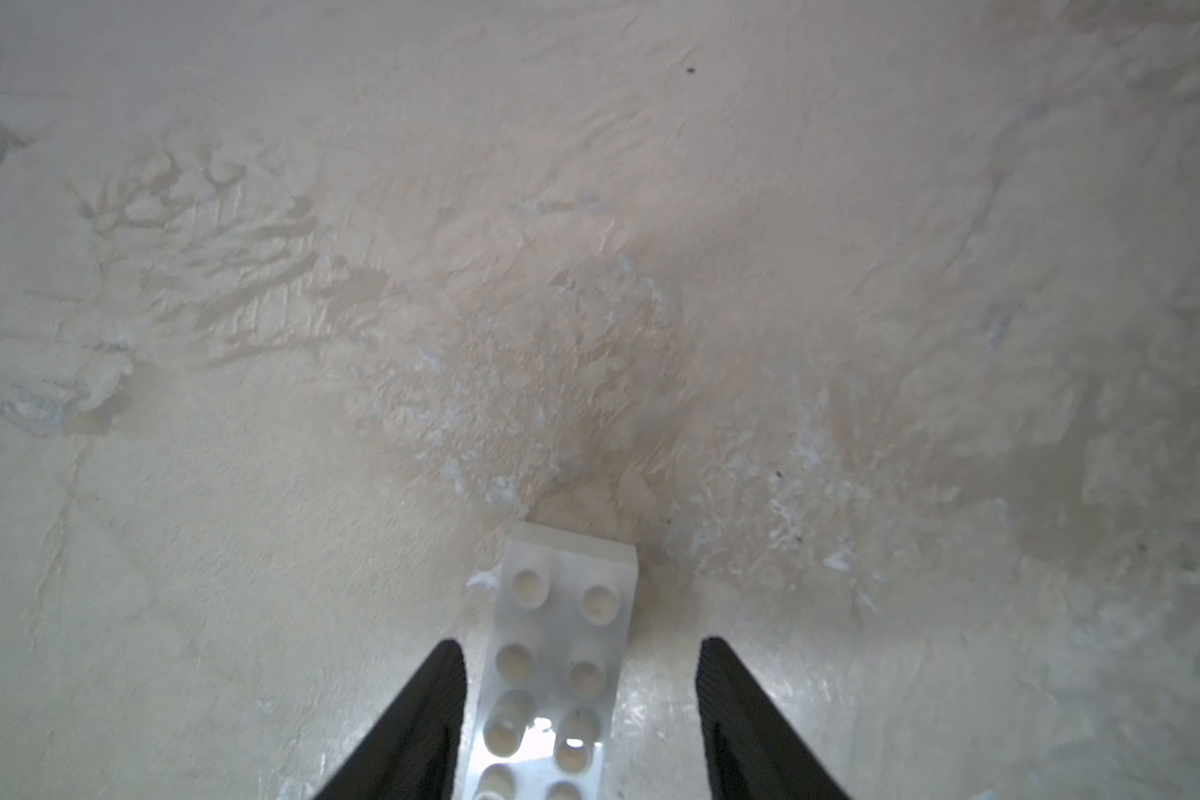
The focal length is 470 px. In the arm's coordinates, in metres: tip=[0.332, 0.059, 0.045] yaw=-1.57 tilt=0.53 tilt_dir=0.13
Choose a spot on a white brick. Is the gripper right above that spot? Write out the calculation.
White brick: pixel (565, 592)
Spot straight below the gripper: (587, 650)
Offset right in the image ≈ -0.005 m
Offset up in the image ≈ 0.012 m
Image right, in the arm's axes = (cos(yaw), sin(yaw)) = (cos(-1.57), sin(-1.57)) = (0.001, -1.000)
Image up, in the arm's axes = (-sin(yaw), cos(yaw)) = (1.000, 0.001)
Move = offset right × image right + offset up × image up = -0.005 × (0.001, -1.000) + 0.012 × (1.000, 0.001) = (0.012, 0.005) m
Target = tip + move = (0.332, 0.059) + (0.012, 0.005) = (0.344, 0.064) m
Length of the move = √(0.012² + 0.005²) = 0.013 m
Lined up (within 0.02 m)? 0.013 < 0.02, so yes
